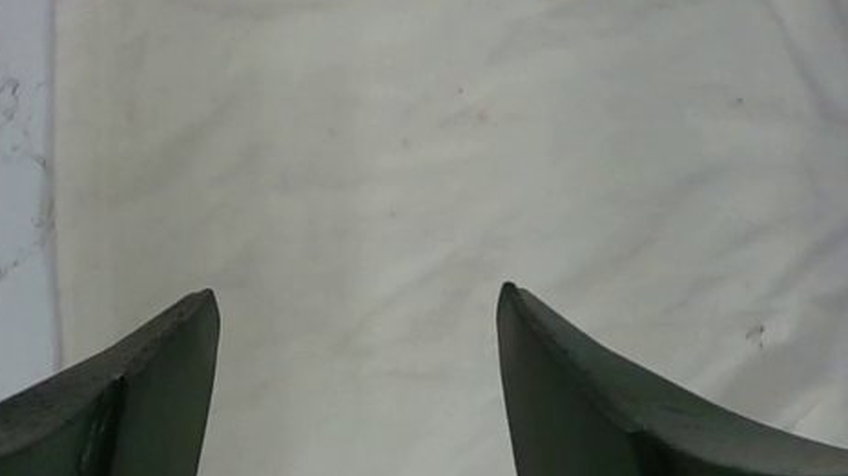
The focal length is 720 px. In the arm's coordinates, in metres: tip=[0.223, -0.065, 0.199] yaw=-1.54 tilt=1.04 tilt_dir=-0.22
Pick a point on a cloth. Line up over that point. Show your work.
Cloth: at (411, 42)
Where the gripper would land: (192, 303)
Gap right in the picture ≈ 0.109 m
Gap up in the picture ≈ 0.136 m
Picture right, in the arm's axes = (cos(yaw), sin(yaw)) = (cos(-1.54), sin(-1.54)) = (0.031, -1.000)
Picture up, in the arm's axes = (-sin(yaw), cos(yaw)) = (1.000, 0.031)
Move = gap right × picture right + gap up × picture up = 0.109 × (0.031, -1.000) + 0.136 × (1.000, 0.031) = (0.139, -0.105) m
Goal = tip + move = (0.223, -0.065) + (0.139, -0.105) = (0.362, -0.170) m
Length of the move = √(0.139² + (-0.105)²) = 0.174 m
Lined up to begin with (within 0.02 m)? 0.174 ≥ 0.02, so no
